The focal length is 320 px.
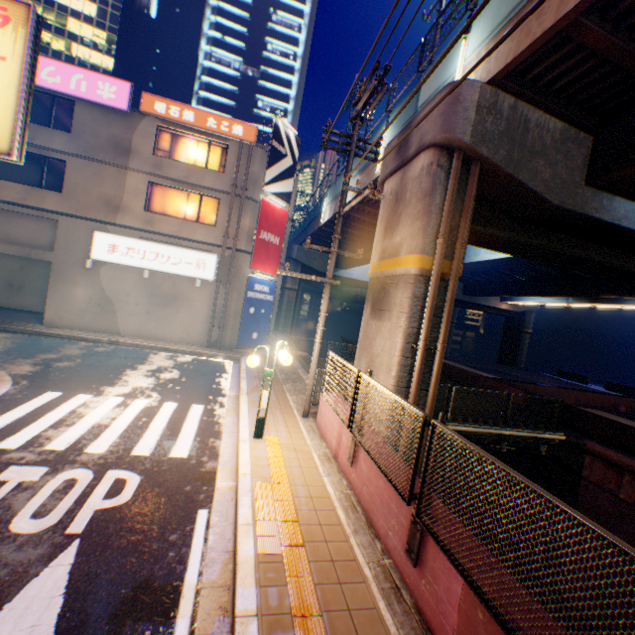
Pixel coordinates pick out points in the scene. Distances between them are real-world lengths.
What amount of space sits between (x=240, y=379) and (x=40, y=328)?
421 inches

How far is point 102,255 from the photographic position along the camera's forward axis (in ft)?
53.9

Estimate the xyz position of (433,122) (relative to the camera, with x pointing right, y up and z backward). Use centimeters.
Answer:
(294, 496, -808)

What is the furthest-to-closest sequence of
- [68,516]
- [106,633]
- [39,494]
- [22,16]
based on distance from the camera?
[22,16] > [39,494] > [68,516] > [106,633]

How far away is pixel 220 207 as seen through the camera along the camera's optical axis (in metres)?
17.8

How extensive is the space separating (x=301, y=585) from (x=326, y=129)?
33.4 feet

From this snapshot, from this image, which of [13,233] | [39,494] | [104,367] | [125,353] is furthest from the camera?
[13,233]

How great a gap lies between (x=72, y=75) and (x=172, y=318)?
1274 centimetres

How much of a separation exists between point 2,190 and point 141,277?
23.9ft

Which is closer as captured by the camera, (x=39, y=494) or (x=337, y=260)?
(x=39, y=494)

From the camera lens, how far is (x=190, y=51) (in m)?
41.8

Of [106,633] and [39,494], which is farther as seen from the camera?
[39,494]

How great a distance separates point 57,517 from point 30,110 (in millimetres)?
8691

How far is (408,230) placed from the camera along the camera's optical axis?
8.61 metres

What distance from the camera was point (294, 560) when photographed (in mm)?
4168

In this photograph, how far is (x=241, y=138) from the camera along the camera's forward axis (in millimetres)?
17656

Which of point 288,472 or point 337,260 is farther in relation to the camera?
point 337,260

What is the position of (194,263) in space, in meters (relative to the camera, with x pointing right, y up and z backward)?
(-6.75, 2.98, -17.48)

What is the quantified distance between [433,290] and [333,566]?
6.11 m

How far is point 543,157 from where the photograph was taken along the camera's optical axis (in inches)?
319

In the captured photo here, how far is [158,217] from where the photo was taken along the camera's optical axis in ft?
56.2

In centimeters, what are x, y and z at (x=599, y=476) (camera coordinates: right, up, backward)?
(999, -563, -1123)

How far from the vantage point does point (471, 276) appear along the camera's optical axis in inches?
1336
